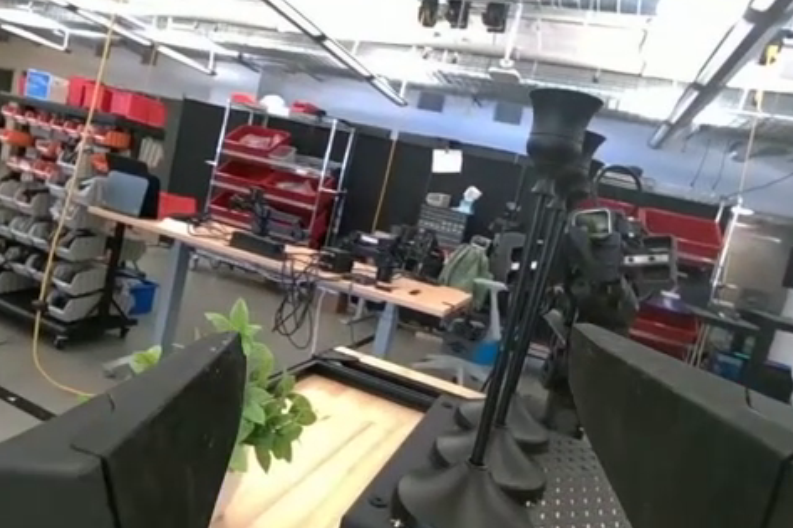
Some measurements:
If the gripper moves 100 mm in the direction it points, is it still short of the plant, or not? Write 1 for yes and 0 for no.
1
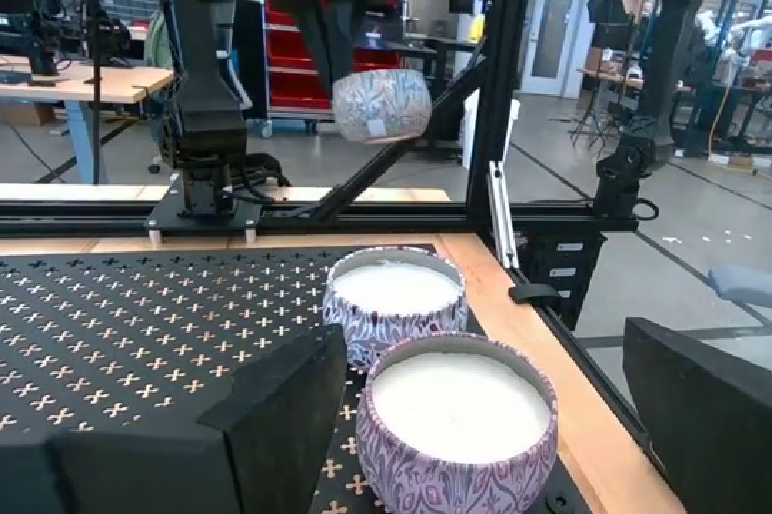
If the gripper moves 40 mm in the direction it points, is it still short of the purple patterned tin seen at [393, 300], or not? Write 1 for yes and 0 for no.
1
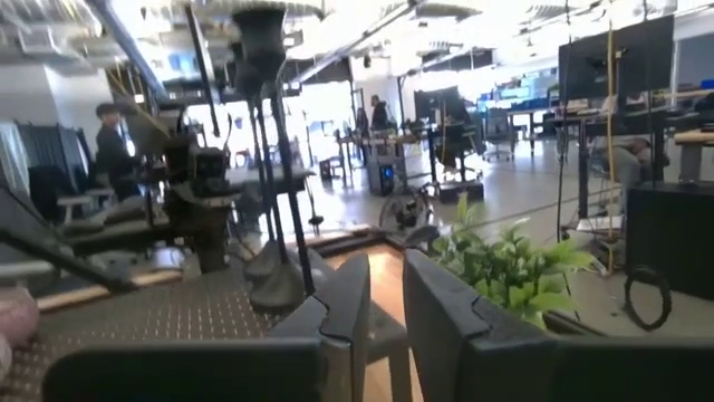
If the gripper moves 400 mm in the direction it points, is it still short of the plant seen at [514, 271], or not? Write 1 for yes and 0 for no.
0
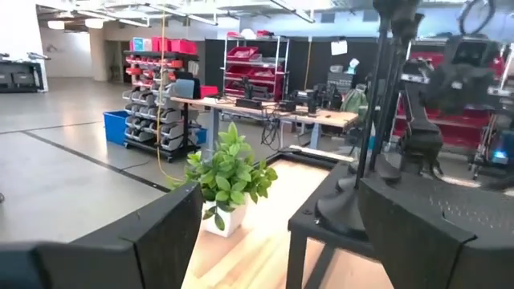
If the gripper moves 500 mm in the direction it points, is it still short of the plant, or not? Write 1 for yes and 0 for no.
0
